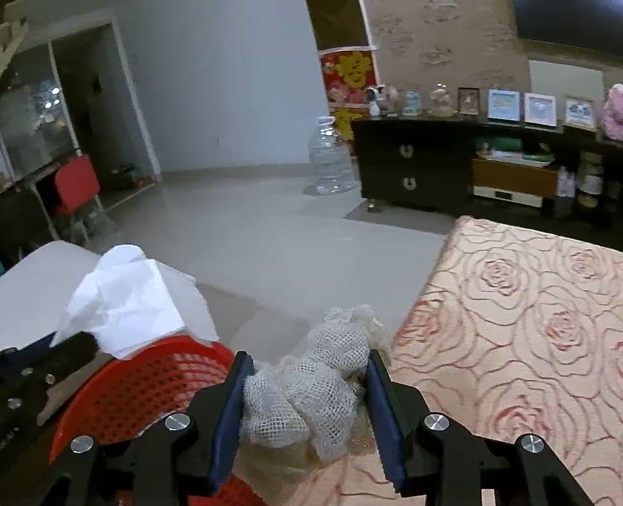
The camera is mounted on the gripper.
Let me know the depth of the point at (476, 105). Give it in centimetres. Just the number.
105.1
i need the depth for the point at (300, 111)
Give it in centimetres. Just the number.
199.1
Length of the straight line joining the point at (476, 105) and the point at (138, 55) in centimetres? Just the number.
315.9
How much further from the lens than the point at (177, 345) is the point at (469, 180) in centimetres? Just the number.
87.9
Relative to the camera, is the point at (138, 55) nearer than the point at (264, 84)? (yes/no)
No.
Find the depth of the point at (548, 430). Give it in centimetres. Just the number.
19.1
